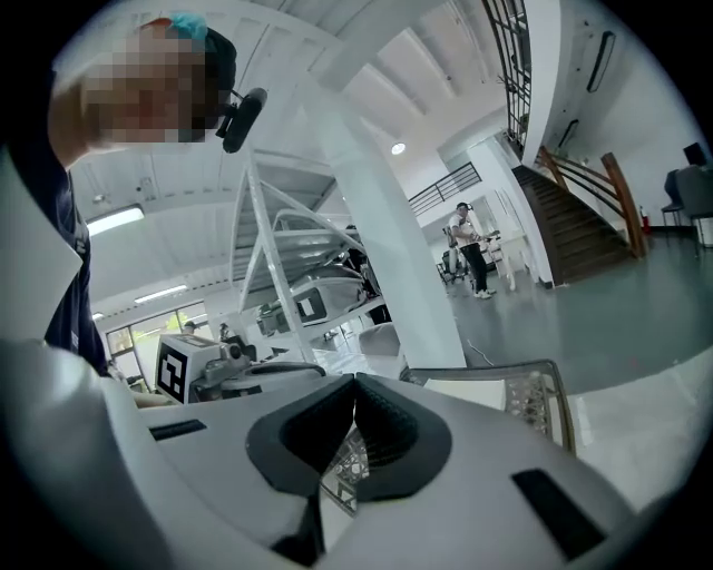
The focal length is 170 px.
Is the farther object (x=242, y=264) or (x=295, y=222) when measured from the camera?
(x=242, y=264)

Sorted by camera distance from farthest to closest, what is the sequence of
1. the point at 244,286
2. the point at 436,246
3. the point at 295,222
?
the point at 436,246 → the point at 244,286 → the point at 295,222

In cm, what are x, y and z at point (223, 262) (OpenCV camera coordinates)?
(-261.0, -46.2, 274.3)

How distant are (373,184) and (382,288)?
0.48m

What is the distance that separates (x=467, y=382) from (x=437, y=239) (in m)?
5.95

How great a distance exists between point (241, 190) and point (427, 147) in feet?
20.52

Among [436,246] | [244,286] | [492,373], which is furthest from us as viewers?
[436,246]

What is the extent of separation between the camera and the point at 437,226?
5.27m

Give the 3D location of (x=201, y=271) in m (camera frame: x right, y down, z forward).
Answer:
(-3.018, -0.286, 2.540)

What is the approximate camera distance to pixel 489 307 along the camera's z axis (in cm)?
187.8

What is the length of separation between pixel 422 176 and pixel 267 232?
20.088 feet

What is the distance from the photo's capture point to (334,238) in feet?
2.96

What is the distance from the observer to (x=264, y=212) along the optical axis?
54.1 centimetres

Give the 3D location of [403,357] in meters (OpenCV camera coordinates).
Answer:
(0.246, 0.385, 0.838)

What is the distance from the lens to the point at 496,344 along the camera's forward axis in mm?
1135

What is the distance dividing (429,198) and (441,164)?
1.23 m

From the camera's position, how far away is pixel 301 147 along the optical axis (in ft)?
4.76

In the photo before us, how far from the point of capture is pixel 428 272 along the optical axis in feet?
2.42

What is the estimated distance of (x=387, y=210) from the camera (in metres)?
0.67

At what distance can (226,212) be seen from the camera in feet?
6.03

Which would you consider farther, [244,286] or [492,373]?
[244,286]

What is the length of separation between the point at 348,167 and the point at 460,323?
80.03 inches

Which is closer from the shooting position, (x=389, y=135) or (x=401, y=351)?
(x=401, y=351)
